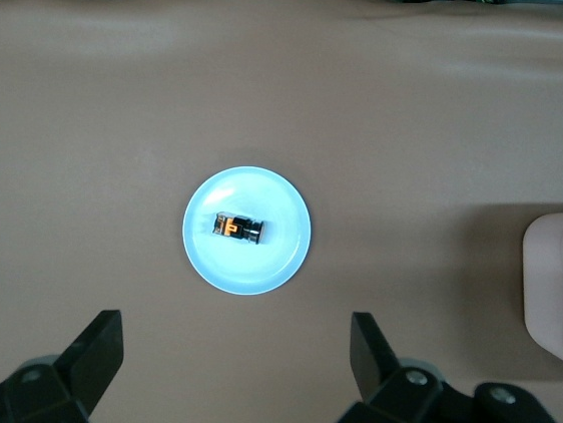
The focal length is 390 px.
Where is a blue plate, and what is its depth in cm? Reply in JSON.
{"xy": [240, 267], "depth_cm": 57.6}
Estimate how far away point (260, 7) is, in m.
0.597
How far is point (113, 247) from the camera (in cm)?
58.3
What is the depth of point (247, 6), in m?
0.598
